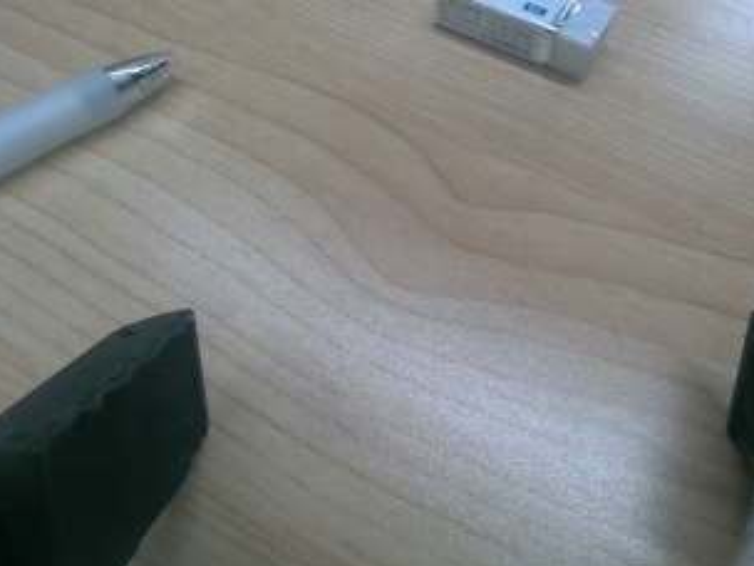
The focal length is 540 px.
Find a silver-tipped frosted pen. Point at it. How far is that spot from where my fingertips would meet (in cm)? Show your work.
Where the fingertips would meet: pixel (460, 328), depth ≈ 11.2 cm
Silver-tipped frosted pen: pixel (11, 122), depth ≈ 11.8 cm
Ahead = object depth - fingertip depth = 11.8 - 11.2 = 0.6 cm
Right of the fingertips ≈ -9.8 cm
Down from the fingertips ≈ -4.5 cm
Distance = √(ahead² + right² + down²) = √(0.6² + (-9.8)² + (-4.5)²) = 10.8 cm
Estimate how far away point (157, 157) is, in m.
0.125
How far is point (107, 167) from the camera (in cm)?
12.4
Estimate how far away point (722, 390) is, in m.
0.100
